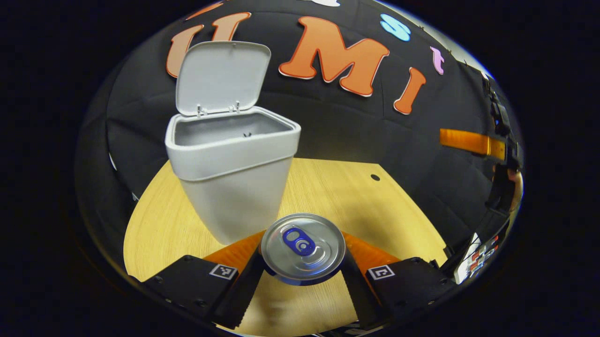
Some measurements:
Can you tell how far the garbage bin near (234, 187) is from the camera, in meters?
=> 0.205 meters
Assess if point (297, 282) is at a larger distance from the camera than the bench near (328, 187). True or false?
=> False
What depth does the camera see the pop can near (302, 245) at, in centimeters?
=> 10.6 centimeters
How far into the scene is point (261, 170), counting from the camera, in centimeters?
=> 21.9 centimeters
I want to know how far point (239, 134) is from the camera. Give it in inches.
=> 14.2 inches
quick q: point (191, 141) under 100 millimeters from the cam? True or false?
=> False
